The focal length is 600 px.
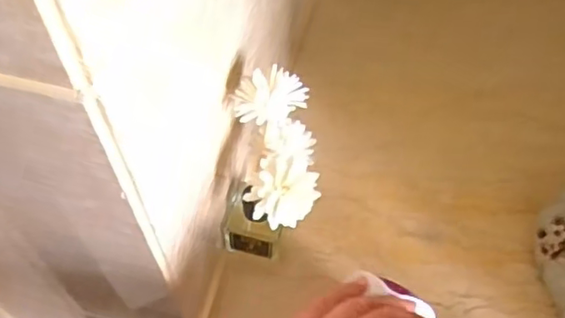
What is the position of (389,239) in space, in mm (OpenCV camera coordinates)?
(82, 62, 463)

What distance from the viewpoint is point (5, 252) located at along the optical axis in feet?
1.58

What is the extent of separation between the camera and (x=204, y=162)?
1.122ft

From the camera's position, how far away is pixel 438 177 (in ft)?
1.61

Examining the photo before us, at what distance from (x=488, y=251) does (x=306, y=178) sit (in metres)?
0.18

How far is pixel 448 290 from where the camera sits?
0.44 metres

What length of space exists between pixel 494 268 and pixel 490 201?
0.05 metres

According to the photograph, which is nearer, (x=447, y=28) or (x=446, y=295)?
(x=446, y=295)

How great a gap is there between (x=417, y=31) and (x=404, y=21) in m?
0.02

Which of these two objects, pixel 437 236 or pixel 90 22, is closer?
pixel 90 22

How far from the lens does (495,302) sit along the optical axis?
0.44m

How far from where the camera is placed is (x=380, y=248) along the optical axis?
1.509ft

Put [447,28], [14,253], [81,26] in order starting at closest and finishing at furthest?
[81,26]
[14,253]
[447,28]

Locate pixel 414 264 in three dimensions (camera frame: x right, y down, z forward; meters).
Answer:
(0.099, 0.079, 0.453)

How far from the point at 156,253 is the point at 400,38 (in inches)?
13.72

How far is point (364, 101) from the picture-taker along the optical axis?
0.53 metres

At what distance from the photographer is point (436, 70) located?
0.54 meters

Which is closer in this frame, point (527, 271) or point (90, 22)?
point (90, 22)

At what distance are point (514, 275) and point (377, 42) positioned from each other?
0.24 metres

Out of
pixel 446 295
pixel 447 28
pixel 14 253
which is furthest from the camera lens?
pixel 447 28

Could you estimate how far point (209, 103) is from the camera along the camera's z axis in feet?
1.07

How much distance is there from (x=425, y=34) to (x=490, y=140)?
12.3 centimetres

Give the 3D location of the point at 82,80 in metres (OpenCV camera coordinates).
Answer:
(-0.062, -0.024, 0.186)
